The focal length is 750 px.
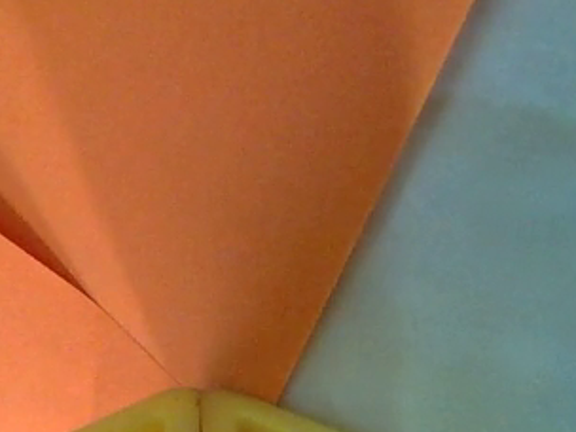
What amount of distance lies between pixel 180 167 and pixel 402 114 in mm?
29

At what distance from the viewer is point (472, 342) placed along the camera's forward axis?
73 mm

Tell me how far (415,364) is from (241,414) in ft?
0.067

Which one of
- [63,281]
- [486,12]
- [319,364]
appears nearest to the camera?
[486,12]

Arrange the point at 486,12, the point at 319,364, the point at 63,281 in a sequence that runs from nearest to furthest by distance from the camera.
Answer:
the point at 486,12, the point at 319,364, the point at 63,281

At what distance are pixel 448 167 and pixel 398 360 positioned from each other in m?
0.021

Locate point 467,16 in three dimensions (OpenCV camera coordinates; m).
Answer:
(0.015, -0.017, 0.064)

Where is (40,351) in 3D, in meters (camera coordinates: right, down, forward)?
(-0.038, 0.021, 0.112)

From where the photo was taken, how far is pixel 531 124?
0.209ft

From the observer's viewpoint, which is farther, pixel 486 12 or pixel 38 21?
pixel 38 21

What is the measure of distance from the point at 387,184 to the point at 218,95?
0.069 ft

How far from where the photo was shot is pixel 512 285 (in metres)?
0.069

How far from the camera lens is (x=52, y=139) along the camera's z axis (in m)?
0.098

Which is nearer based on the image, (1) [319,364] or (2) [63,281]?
(1) [319,364]

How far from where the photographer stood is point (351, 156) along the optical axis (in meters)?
0.074

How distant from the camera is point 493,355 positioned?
0.237 ft

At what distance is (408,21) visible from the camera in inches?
2.62

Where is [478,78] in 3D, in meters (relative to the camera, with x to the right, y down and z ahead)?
(0.016, -0.012, 0.065)

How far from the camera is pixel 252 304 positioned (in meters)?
0.086

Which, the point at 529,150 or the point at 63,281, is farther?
the point at 63,281

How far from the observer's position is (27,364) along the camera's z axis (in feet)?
0.379

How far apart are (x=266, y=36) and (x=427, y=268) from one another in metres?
0.028

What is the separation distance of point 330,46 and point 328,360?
34 mm
